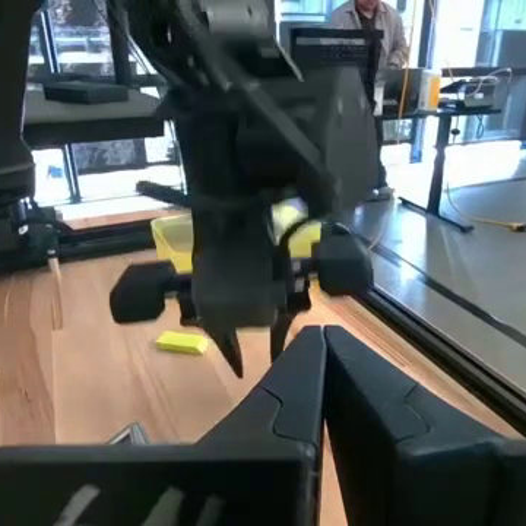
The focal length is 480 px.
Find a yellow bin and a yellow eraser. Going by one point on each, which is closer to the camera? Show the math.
Yellow bin: at (171, 227), depth: about 60.0 cm
Yellow eraser: at (174, 342), depth: about 45.7 cm
Compare the depths: 45.7 < 60.0
Closer to the camera: yellow eraser
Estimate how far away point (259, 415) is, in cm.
6.5
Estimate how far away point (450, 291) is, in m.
2.365
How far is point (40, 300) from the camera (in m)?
0.542
